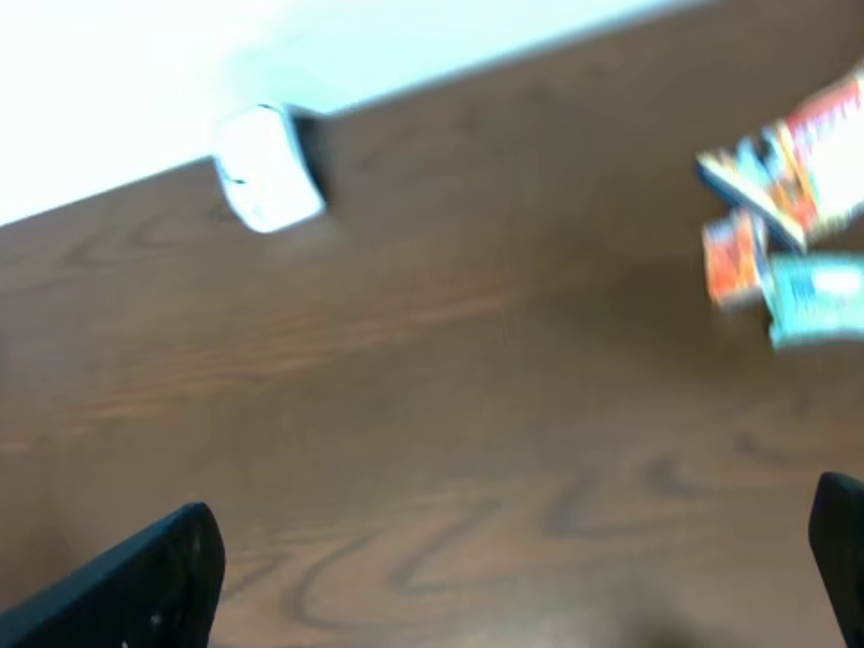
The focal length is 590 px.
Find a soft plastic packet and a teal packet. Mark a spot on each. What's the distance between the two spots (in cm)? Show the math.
Soft plastic packet: at (809, 171), depth ~ 52.7 cm
Teal packet: at (839, 296), depth ~ 49.6 cm
Offset across the image ~ 11.5 cm
Depth offset = 52.7 - 49.6 = 3.1 cm
Straight-line distance = sqrt(offset across the image**2 + depth offset**2) = sqrt(11.5**2 + 3.1**2) = 11.9 cm
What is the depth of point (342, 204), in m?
0.679
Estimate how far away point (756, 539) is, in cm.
45.1
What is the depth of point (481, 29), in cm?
68.5
